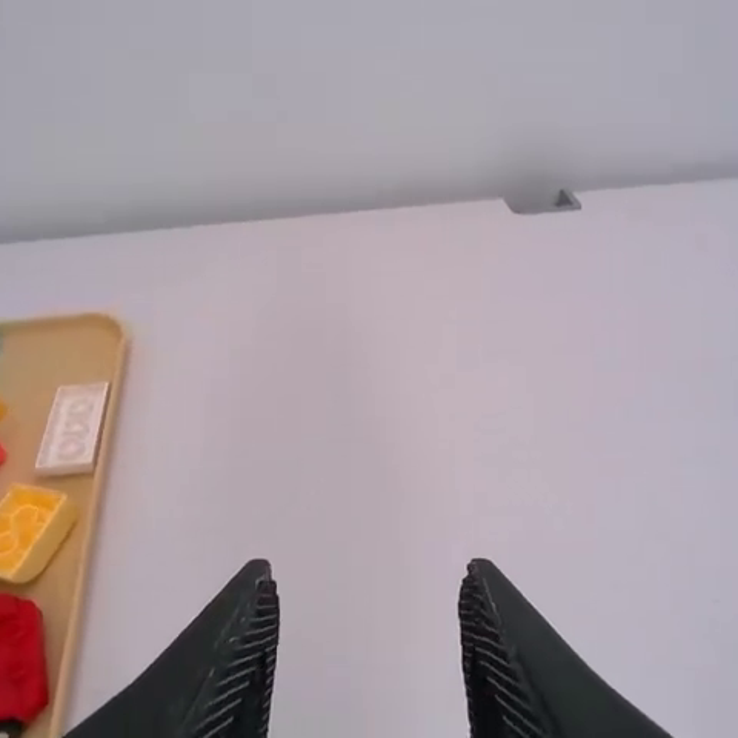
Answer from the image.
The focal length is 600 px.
Viewing the camera frame correctly, on which side of the gripper is the white block @ x=71, y=429, left or right?
Answer:
left
Which side, right or left, should the arm veer to avoid clipping the yellow block @ x=17, y=532?
Answer:
right
Would a gripper entering from the right border of the photo reach the yellow block @ x=17, y=532 sooner than one entering from the left border?
Answer:
no
